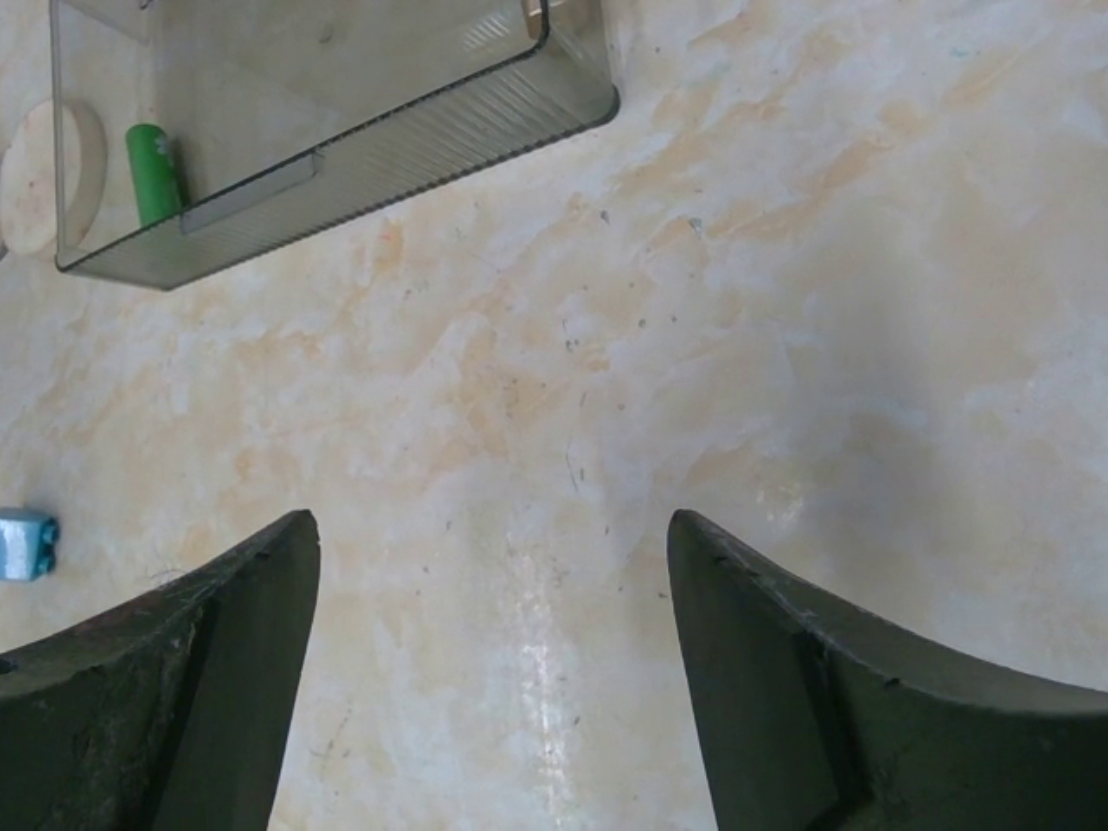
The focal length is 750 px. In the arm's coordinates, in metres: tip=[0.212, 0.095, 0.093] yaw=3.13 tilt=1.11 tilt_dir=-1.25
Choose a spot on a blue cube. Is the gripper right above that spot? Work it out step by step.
Blue cube: pixel (14, 537)
Going straight down, the gripper lands at: (654, 524)
Gap right in the picture ≈ -0.332 m
Gap up in the picture ≈ -0.009 m
Picture right, in the arm's axes = (cos(yaw), sin(yaw)) = (cos(3.13), sin(3.13)) = (-1.000, 0.012)
Picture up, in the arm's axes = (-sin(yaw), cos(yaw)) = (-0.012, -1.000)
Move = gap right × picture right + gap up × picture up = -0.332 × (-1.000, 0.012) + (-0.009) × (-0.012, -1.000) = (0.332, 0.005) m
Goal = tip + move = (0.212, 0.095) + (0.332, 0.005) = (0.544, 0.100) m
Length of the move = √(0.332² + 0.005²) = 0.332 m
Lined up (within 0.02 m)? 0.332 ≥ 0.02, so no
